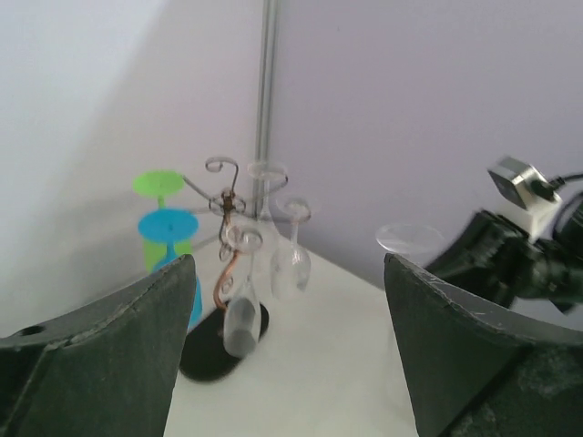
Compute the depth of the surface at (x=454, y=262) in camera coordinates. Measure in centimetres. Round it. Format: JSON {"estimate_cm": 34}
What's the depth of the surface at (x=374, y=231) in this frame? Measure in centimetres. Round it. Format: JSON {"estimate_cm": 92}
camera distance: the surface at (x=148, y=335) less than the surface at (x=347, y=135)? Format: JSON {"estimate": true}
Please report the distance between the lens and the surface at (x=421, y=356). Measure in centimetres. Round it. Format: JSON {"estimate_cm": 11}
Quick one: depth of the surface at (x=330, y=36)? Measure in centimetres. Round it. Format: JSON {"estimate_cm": 80}
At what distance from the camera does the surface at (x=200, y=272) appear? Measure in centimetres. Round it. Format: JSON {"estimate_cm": 88}
